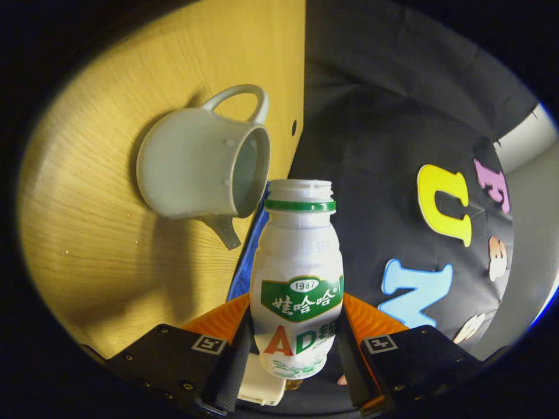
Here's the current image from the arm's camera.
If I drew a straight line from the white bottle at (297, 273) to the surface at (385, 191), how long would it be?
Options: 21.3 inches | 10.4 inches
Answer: 21.3 inches
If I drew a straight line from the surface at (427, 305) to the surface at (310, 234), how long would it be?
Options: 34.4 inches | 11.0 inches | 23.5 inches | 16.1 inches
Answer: 23.5 inches
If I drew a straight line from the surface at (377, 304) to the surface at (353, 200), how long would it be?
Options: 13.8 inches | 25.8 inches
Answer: 13.8 inches
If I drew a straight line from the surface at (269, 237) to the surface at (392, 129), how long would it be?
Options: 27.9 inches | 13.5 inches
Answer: 27.9 inches
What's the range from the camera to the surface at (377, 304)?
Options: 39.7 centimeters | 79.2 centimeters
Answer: 39.7 centimeters
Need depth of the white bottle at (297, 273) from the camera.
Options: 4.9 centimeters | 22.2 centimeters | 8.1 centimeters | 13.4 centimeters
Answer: 8.1 centimeters
